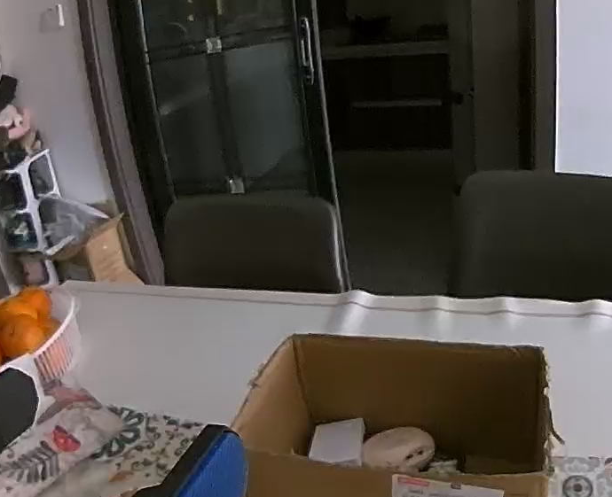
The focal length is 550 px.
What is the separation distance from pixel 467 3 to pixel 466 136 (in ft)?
1.48

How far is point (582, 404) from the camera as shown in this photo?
538 mm

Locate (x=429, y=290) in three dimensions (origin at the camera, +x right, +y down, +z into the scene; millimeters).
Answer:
(491, 166, 2134)

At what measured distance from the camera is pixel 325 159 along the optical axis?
71.16 inches

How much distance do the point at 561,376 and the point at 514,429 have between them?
0.549 ft

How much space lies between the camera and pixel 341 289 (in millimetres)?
895

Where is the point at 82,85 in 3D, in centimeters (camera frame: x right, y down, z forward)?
(-88.2, -60.6, 190.1)

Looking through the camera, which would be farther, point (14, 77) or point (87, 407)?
point (14, 77)

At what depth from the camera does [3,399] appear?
137 mm

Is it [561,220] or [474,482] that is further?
[561,220]

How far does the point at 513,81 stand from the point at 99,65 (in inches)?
56.90

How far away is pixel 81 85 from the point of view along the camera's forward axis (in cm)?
190.3

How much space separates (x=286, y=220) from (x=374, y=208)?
2.06m

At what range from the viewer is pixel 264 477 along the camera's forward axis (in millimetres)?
387

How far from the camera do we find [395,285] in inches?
87.32

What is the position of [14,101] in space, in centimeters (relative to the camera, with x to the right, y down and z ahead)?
(-128.7, -61.7, 205.2)

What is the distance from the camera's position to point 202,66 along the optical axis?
1833 millimetres

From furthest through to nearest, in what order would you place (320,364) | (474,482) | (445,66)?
1. (445,66)
2. (320,364)
3. (474,482)

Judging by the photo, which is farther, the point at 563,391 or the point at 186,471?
the point at 563,391

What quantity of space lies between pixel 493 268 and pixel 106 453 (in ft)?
2.25

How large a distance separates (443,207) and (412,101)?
976mm

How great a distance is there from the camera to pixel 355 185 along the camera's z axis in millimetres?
3319

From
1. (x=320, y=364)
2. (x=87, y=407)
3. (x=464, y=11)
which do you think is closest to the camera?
(x=320, y=364)
